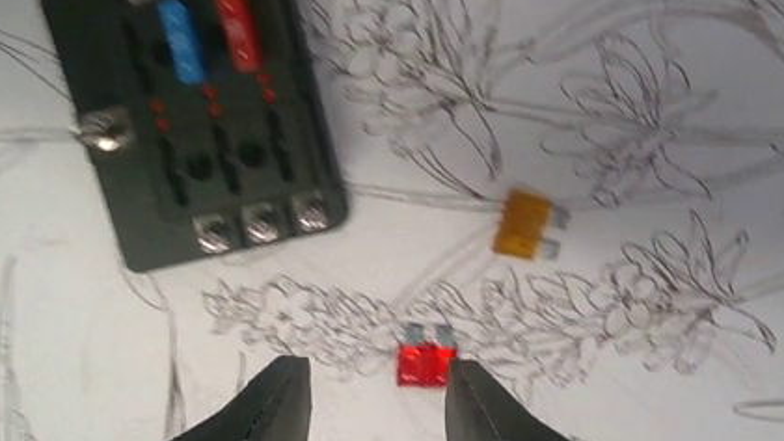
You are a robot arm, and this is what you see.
fingers to the red fuse at (x=235, y=13) forward along the tool axis (centimetres) ... 8.0
the red fuse at (x=235, y=13) offset left or right of the gripper (centimetres) ... left by 3.1
